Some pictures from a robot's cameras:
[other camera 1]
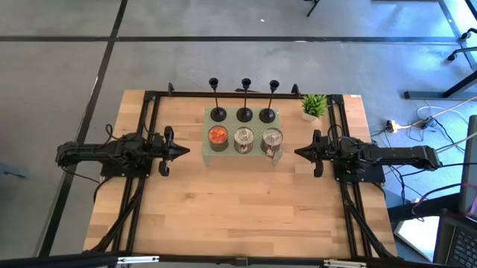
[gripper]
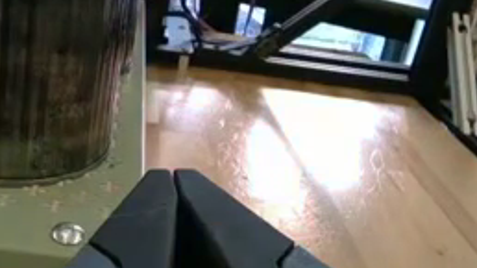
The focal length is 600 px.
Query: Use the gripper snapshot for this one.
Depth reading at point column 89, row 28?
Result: Roughly 17.8 centimetres.
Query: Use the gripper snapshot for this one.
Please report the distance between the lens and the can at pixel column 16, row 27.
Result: Maybe 16.2 centimetres.
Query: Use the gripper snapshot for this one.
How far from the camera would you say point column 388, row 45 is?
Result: The camera is 108.4 centimetres from point column 388, row 45.
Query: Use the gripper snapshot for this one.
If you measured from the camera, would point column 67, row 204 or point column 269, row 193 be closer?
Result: Should be point column 67, row 204.
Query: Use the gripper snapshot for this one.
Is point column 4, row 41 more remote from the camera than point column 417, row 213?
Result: no
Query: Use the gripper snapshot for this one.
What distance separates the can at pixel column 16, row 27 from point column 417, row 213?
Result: 43.4 centimetres or so.
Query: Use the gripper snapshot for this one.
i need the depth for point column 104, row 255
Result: Depth: 7.0 centimetres.
